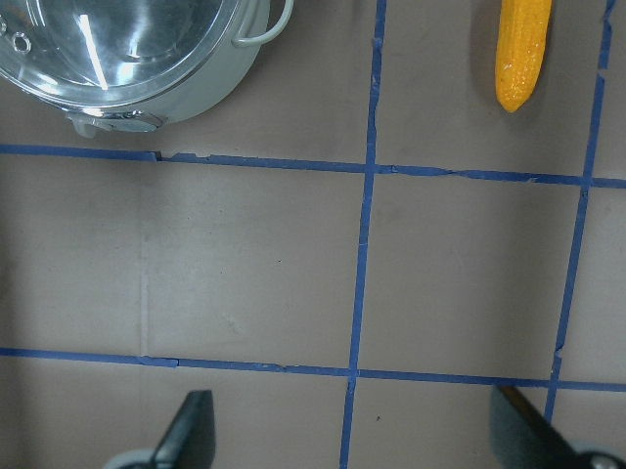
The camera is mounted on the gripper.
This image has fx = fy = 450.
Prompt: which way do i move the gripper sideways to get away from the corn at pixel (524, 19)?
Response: left

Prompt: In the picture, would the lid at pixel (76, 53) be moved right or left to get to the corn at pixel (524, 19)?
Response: right

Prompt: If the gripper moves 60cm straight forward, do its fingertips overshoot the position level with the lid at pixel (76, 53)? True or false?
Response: true

